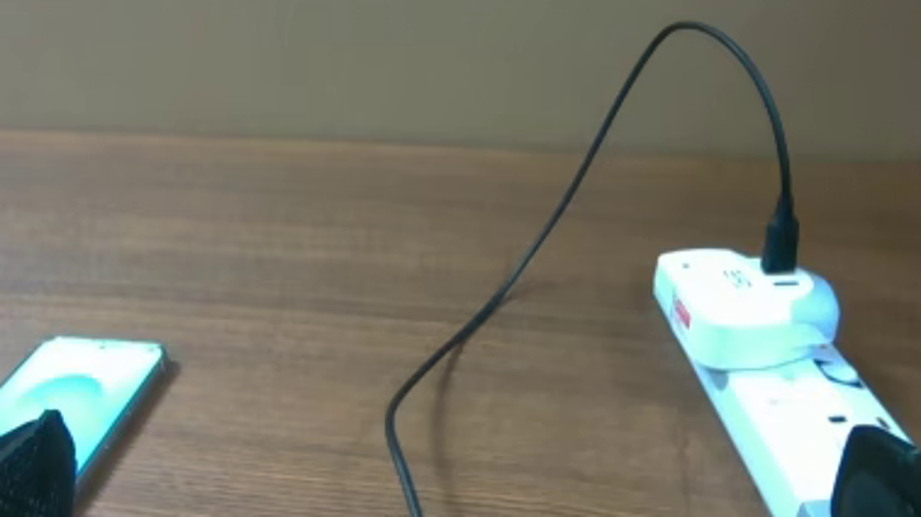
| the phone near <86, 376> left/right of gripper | left |
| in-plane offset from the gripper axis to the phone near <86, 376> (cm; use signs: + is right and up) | [-17.6, -17.2] |
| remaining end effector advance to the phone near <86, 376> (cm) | 22.5 |
